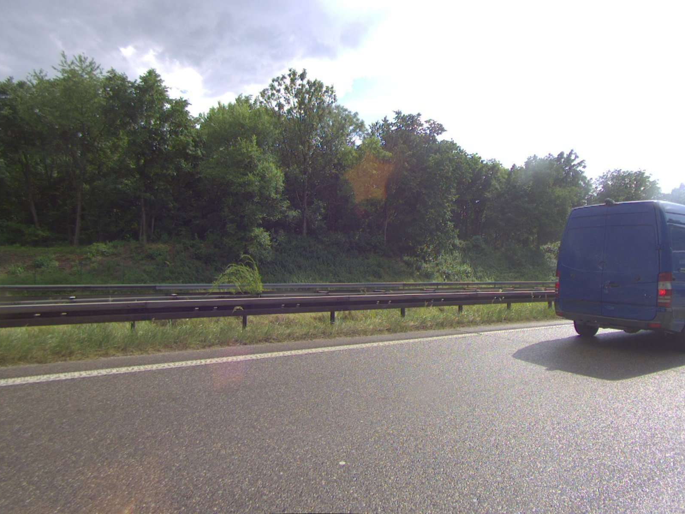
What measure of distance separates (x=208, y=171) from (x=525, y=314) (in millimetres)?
26789

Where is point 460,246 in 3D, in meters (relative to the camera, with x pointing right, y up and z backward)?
(14.42, 1.25, -52.81)

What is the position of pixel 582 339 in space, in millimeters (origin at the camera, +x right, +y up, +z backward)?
(4572, -1516, -8333)

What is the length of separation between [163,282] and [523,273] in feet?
137

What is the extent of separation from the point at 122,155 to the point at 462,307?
31618mm

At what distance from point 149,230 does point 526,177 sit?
47614 millimetres

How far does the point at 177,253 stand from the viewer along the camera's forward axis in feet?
107

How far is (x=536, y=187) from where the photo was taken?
57.9 metres

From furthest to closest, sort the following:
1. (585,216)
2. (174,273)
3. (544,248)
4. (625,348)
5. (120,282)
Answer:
1. (174,273)
2. (120,282)
3. (544,248)
4. (585,216)
5. (625,348)

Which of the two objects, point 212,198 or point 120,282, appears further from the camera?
point 212,198

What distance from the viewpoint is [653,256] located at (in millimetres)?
7232

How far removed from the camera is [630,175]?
236 ft

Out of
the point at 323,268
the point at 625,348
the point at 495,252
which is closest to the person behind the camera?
the point at 625,348

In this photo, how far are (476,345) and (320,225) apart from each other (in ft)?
124

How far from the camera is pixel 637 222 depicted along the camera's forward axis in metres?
7.23

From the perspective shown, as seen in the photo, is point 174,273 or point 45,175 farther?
point 45,175

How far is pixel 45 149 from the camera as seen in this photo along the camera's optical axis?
38.6 meters

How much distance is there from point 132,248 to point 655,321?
33.6 meters

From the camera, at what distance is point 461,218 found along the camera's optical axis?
68615 millimetres

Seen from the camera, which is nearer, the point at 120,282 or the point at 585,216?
the point at 585,216

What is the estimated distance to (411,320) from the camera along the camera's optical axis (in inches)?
374

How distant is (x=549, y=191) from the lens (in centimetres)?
5790

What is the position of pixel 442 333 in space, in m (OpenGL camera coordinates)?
(2.04, -1.49, -8.74)
